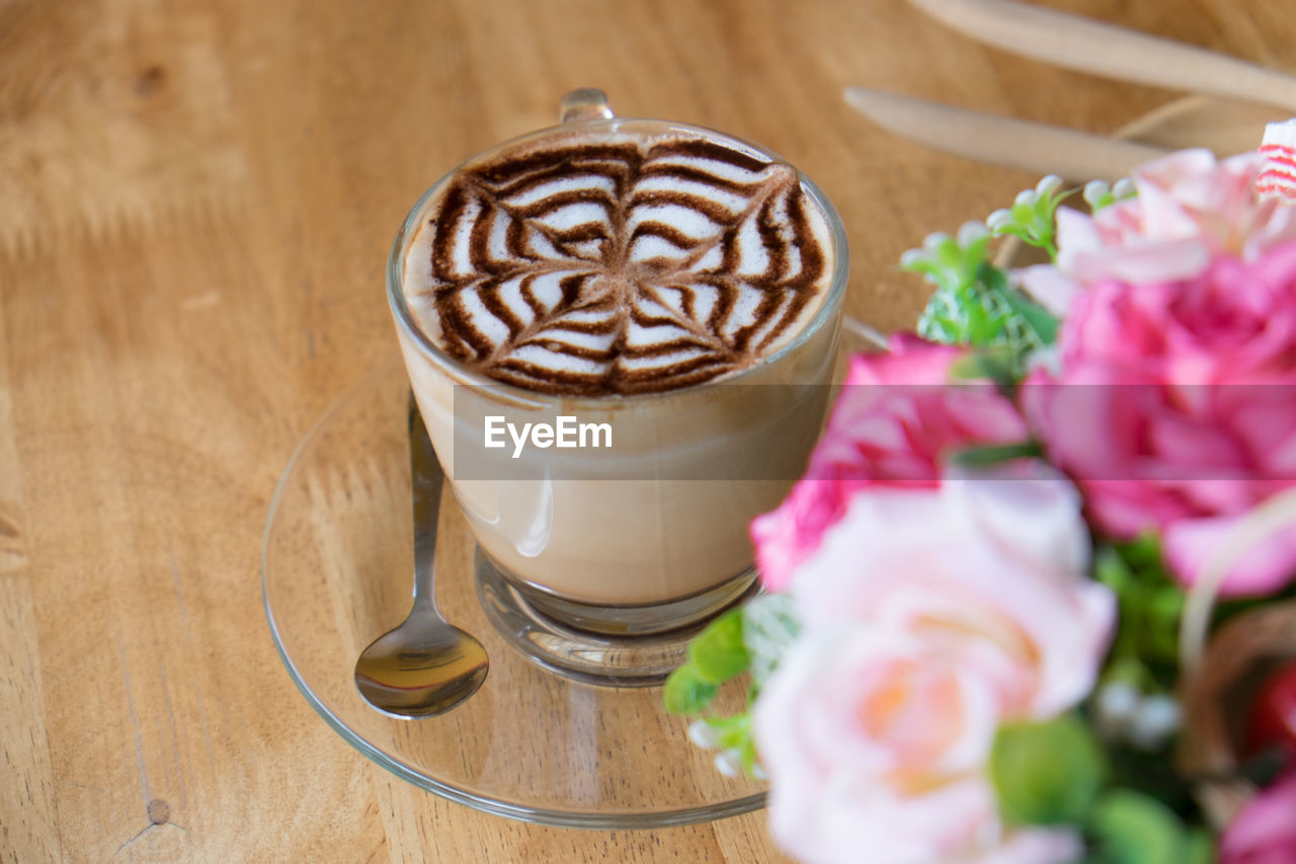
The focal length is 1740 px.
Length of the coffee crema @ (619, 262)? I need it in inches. 3 inches
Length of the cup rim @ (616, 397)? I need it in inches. 3 inches
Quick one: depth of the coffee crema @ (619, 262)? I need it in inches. 13 inches
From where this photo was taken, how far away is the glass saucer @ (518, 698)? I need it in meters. 0.34 meters
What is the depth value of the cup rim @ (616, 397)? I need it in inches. 12 inches
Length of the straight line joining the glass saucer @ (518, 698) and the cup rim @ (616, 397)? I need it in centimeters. 7 centimeters
